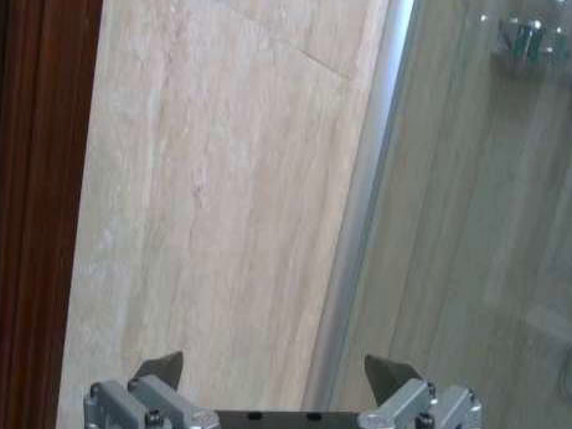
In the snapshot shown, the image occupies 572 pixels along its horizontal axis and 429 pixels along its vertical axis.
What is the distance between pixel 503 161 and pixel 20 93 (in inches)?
24.59

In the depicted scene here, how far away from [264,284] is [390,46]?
1.213 feet

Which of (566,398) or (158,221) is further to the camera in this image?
(566,398)

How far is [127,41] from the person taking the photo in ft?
1.205

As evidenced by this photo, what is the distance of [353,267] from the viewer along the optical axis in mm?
723

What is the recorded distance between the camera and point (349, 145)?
27.53 inches

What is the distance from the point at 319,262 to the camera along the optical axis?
0.701 metres

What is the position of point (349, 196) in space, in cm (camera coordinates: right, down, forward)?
(10.9, -2.3, 72.0)

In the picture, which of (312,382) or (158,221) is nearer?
(158,221)

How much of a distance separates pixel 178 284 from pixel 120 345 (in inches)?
3.24

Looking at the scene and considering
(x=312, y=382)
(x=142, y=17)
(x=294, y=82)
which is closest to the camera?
(x=142, y=17)

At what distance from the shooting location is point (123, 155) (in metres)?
0.387

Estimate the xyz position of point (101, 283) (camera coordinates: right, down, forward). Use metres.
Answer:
(-0.189, 0.053, 0.396)

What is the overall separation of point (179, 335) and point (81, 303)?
0.444 ft

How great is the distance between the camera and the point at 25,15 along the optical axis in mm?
296

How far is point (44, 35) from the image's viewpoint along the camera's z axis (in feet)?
0.990

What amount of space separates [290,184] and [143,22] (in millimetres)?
281

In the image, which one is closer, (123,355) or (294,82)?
(123,355)

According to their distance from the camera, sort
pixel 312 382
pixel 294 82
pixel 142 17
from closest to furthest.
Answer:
pixel 142 17, pixel 294 82, pixel 312 382

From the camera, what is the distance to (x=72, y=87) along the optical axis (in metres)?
0.320

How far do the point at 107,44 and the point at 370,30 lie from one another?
451 millimetres

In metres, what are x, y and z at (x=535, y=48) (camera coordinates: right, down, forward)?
(0.359, -0.179, 0.617)

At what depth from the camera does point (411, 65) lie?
0.702 m
